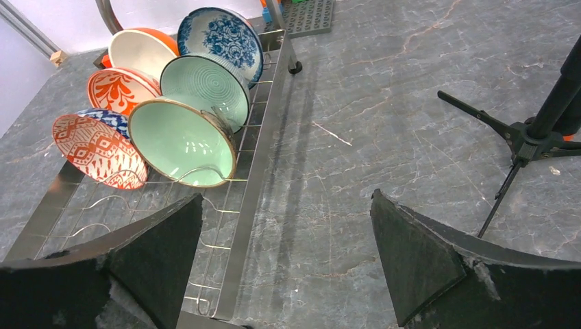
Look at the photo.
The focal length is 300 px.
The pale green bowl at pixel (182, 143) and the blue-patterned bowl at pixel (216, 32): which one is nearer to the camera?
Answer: The pale green bowl is closest.
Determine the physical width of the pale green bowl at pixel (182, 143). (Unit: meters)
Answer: Probably around 0.118 m.
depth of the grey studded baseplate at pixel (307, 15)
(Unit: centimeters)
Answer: Approximately 53.2 cm.
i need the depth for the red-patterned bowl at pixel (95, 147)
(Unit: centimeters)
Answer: It's 39.5 cm away.
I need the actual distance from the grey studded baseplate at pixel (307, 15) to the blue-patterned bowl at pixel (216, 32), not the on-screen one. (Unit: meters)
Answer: My estimate is 0.202 m.
